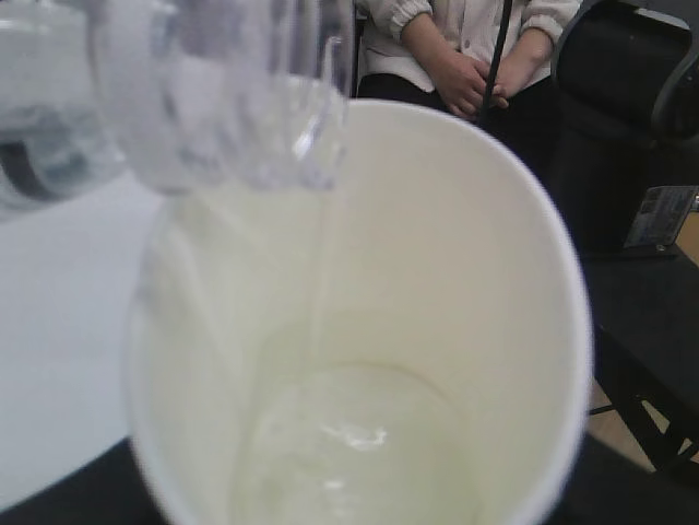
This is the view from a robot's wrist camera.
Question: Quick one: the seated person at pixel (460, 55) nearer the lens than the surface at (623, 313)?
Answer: nope

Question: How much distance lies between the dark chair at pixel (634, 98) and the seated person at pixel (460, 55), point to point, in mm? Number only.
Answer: 783

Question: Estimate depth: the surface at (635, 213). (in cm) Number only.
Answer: 33.9

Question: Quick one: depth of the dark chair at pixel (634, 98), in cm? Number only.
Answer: 28.3

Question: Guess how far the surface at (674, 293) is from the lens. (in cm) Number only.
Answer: 34.0

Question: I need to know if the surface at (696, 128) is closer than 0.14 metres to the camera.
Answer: nope

